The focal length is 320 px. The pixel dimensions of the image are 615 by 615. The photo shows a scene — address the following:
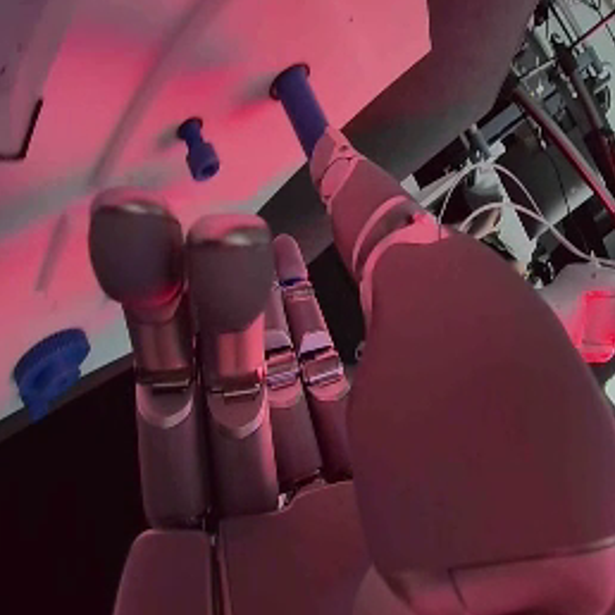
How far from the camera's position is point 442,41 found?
19.9cm

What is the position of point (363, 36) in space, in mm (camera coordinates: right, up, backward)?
(25, 115, -145)

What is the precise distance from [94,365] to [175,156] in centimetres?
25.1

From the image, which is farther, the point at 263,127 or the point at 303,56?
the point at 263,127

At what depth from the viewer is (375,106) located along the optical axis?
0.239 metres

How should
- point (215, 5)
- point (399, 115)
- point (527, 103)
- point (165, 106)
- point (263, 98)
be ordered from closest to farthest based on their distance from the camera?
point (215, 5) < point (165, 106) < point (263, 98) < point (399, 115) < point (527, 103)

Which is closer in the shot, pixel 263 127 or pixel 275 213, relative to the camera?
pixel 263 127

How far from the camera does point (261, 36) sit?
0.350 ft

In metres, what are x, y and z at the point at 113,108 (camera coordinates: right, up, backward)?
(-0.073, 0.055, -0.099)

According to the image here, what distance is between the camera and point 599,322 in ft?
1.044

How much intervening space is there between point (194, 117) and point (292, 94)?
43 mm

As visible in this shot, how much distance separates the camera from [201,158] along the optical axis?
12.2 centimetres

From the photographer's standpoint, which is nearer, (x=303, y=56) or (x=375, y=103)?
(x=303, y=56)

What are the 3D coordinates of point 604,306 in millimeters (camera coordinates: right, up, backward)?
(401, -4, -313)

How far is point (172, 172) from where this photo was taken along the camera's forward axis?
14.8 cm

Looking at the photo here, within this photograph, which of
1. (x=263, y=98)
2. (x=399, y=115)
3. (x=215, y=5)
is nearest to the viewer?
(x=215, y=5)

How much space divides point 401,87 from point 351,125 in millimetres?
51

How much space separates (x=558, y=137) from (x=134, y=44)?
648 millimetres

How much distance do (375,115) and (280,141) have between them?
4.43 inches

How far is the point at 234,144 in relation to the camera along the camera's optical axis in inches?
6.33

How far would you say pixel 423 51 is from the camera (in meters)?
0.192

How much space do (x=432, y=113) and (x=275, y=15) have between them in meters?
0.309

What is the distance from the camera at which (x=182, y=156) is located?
0.466 feet
